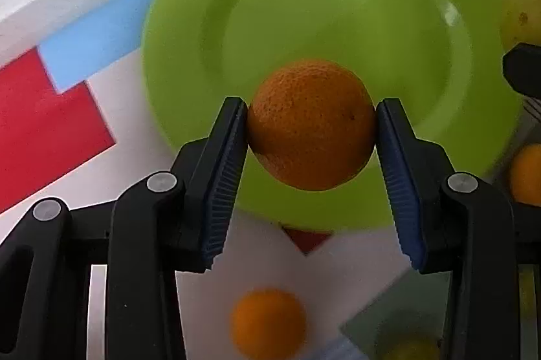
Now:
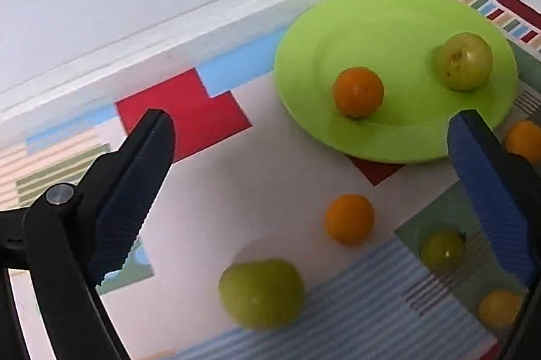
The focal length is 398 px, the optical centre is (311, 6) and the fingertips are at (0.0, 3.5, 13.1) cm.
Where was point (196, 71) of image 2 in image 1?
[39, 51]
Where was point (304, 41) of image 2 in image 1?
out of view
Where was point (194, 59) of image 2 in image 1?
[36, 33]
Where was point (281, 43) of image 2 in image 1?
[155, 3]
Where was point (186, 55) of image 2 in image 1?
[25, 27]
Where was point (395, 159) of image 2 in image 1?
[329, 227]
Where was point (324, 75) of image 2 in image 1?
[223, 54]
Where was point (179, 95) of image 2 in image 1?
[19, 91]
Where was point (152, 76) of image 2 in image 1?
out of view
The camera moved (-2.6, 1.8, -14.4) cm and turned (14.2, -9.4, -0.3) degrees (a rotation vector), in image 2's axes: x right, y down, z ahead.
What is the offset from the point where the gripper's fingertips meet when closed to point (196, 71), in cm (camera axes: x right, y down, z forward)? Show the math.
Match in image 1: (39, 51)
Lens distortion: too large to triangulate
Depth by eye ≈ 36.3 cm
Right of the camera ≈ -10.9 cm
Down from the camera ≈ 6.2 cm
From the fingertips = (right, down, depth) − fingertips = (-10.9, 6.2, 36.3) − (0.0, 3.5, 13.1) = (-10.9, 2.7, 23.2) cm
If I closed now, would that point be between the fingertips? no
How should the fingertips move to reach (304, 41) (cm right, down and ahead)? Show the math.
Match in image 1: out of view, so can't triangulate
Depth by eye ≈ 37.9 cm
Right of the camera = (x − centre x) × depth ÷ focal length = (304 − 311) × 37.9 ÷ 398 = -0.7 cm
Down from the camera = (y − centre y) × depth ÷ focal length = (41 − 6) × 37.9 ÷ 398 = 3.3 cm
From the fingertips = (right, down, depth) − fingertips = (-0.7, 3.3, 37.9) − (0.0, 3.5, 13.1) = (-0.7, -0.2, 24.8) cm
If I closed now, would that point be between the fingertips? no
